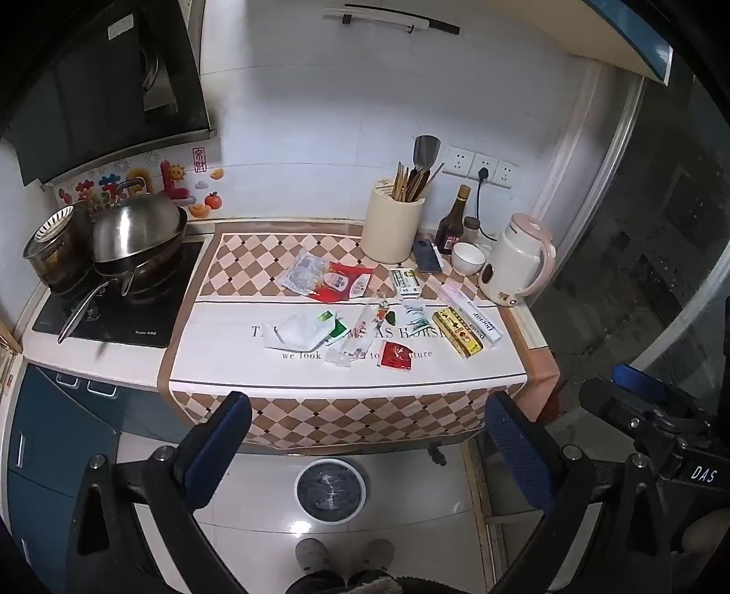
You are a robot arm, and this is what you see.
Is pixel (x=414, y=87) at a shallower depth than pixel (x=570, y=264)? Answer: yep
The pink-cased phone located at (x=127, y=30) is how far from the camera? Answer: pink-cased phone not found
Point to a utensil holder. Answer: (x=393, y=226)
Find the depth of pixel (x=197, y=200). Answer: about 73.2 centimeters
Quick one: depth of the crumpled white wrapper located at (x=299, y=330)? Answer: about 61.0 centimeters
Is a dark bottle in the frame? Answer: yep
